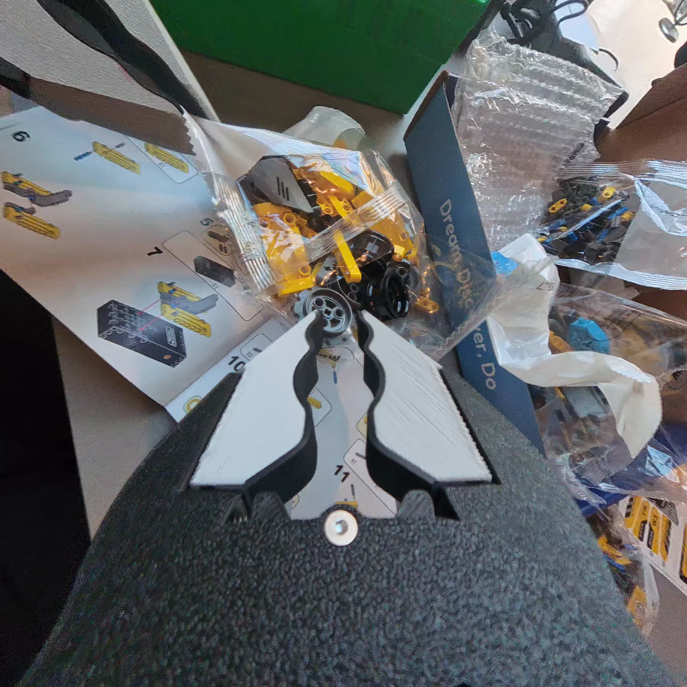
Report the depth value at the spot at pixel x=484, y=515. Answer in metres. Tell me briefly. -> The camera sees the spot at pixel x=484, y=515 at a depth of 0.058 m.
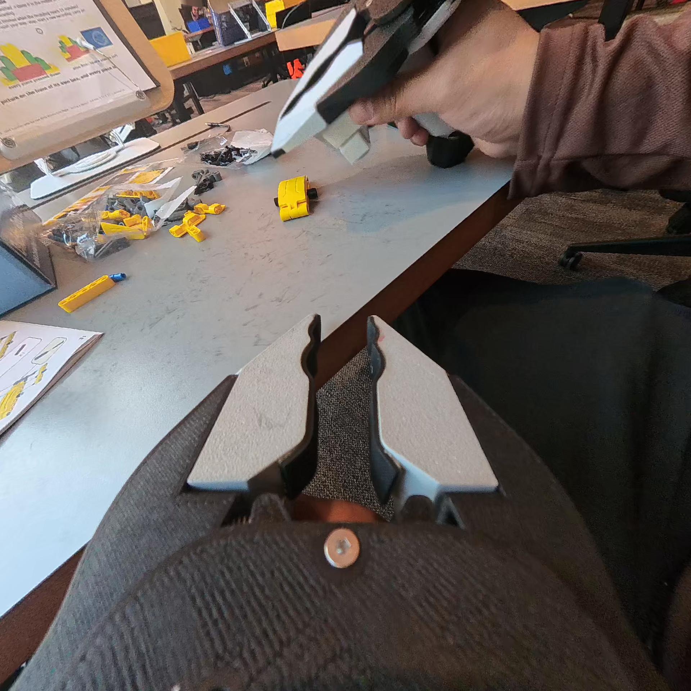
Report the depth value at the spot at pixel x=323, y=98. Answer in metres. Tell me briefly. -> The camera sees the spot at pixel x=323, y=98 at a depth of 0.187 m.
